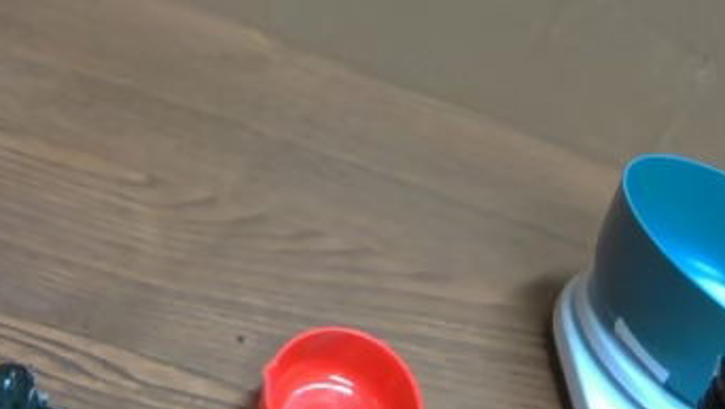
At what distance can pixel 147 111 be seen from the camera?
437 mm

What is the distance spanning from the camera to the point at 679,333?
0.312m

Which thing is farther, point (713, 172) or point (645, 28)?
point (645, 28)

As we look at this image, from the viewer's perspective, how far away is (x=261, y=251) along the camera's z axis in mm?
373

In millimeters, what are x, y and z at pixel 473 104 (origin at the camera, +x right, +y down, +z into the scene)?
(103, -92, 628)

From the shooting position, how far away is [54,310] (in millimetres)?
296

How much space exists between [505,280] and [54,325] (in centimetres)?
25.8

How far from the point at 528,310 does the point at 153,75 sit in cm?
29.4

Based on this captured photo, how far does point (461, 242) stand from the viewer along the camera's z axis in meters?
0.448

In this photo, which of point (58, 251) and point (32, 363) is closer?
point (32, 363)

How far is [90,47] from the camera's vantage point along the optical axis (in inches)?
18.58

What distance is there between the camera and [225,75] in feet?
1.679

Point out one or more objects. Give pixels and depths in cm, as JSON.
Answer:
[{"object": "white scale", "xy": [600, 403], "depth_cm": 33.7}]

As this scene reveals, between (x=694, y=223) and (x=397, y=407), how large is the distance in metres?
0.246

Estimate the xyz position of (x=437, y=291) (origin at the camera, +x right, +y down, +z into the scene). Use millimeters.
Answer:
(43, 49, 399)

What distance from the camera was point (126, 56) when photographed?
482 mm

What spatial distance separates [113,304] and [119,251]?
0.111 ft

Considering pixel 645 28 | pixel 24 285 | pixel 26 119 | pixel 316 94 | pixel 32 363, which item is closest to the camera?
pixel 32 363
